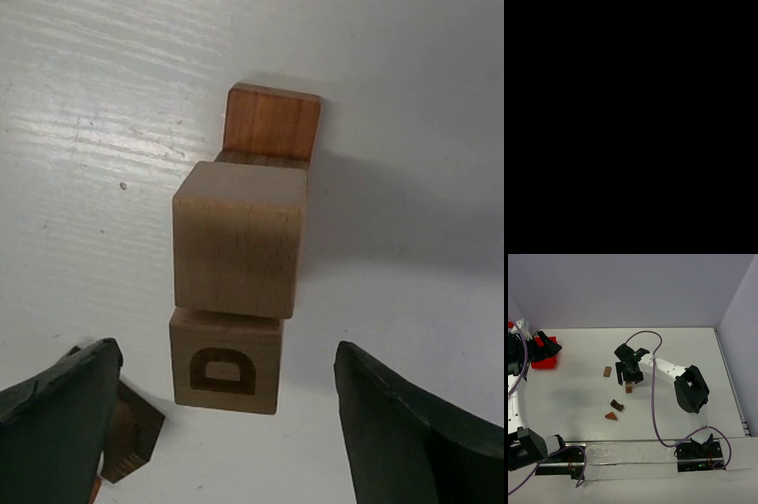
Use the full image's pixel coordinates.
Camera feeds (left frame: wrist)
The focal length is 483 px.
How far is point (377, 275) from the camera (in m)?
0.194
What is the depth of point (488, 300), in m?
0.193
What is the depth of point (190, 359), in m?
0.131
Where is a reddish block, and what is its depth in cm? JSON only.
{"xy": [270, 120], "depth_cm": 15.5}
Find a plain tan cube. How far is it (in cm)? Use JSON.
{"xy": [239, 239], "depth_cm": 11.1}
